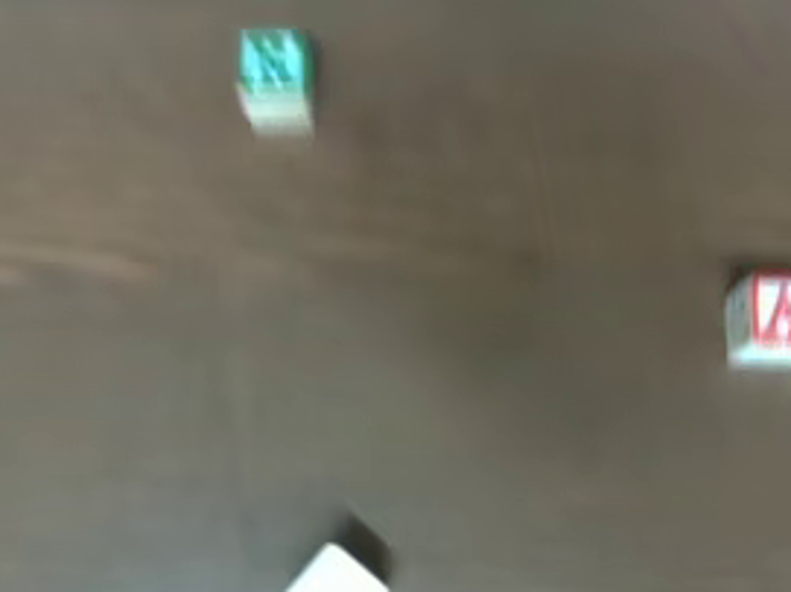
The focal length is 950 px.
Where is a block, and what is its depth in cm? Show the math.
Pixel: (275, 48)
Opposite edges: (275, 30), (275, 132)
Span in the image = 132 - 30 = 102 px
Real span ≈ 4.5 cm
Distance from the camera = focal length × real span / span in the image = 950 × 4.5 / 102 = 41.9 cm
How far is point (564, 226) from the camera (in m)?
0.44
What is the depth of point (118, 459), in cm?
42.2
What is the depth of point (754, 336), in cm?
39.8
